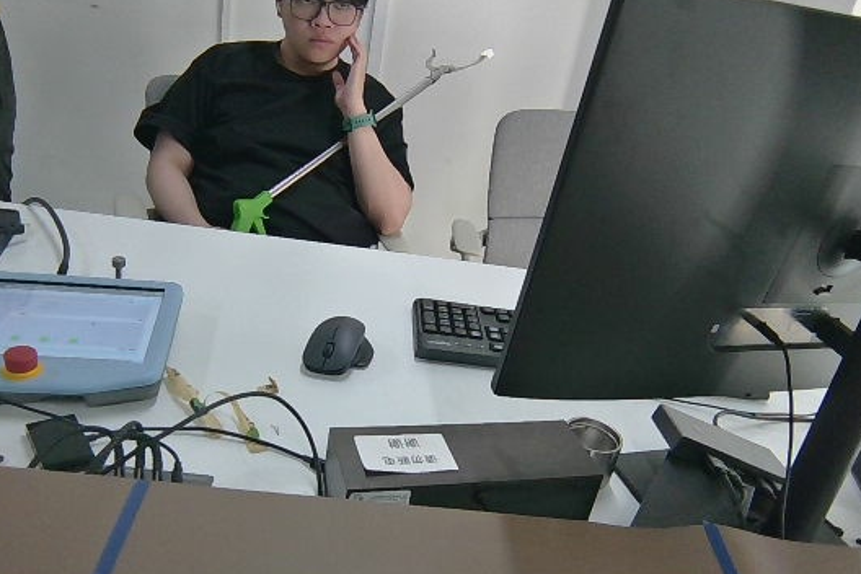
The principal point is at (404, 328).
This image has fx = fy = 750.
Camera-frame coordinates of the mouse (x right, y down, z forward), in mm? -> -72, 20, 841
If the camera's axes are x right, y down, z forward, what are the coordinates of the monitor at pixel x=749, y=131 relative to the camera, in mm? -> 236, -135, 517
